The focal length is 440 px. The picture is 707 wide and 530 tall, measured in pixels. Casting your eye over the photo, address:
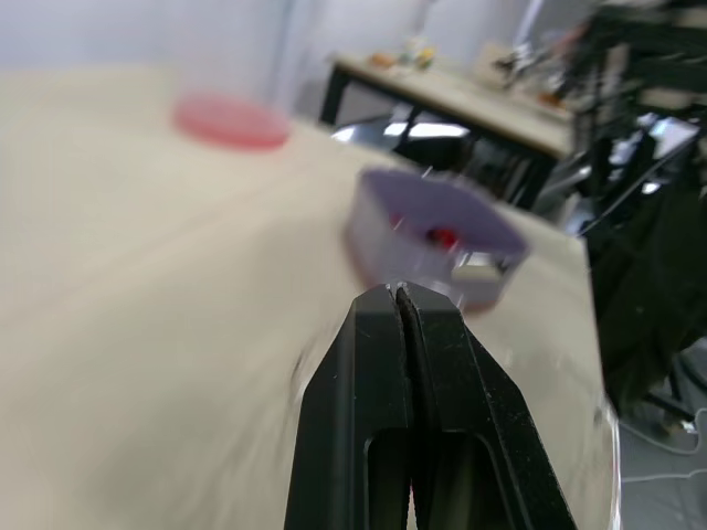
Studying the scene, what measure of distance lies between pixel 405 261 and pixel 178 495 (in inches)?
8.76

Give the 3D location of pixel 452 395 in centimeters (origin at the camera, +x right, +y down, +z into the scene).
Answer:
(1.3, 1.7, 6.1)

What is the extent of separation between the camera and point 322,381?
67 millimetres

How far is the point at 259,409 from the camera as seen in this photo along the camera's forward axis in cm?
25.1

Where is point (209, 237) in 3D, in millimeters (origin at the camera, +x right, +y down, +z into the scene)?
(-130, -29, 380)

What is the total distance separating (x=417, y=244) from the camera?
0.340 metres

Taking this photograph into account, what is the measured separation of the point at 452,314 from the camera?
7.6cm

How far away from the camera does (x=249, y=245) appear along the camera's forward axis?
0.388 metres

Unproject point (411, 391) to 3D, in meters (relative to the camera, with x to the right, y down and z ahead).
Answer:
(0.008, 0.017, 0.063)

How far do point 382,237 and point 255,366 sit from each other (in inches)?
5.63

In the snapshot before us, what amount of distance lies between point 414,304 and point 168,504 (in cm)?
18.7

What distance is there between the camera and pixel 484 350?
0.226 ft

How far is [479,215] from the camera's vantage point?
45.2 centimetres

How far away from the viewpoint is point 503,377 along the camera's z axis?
0.066 metres

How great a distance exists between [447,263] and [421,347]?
29.3 cm

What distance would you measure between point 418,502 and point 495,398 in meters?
0.019

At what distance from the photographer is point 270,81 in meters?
0.546
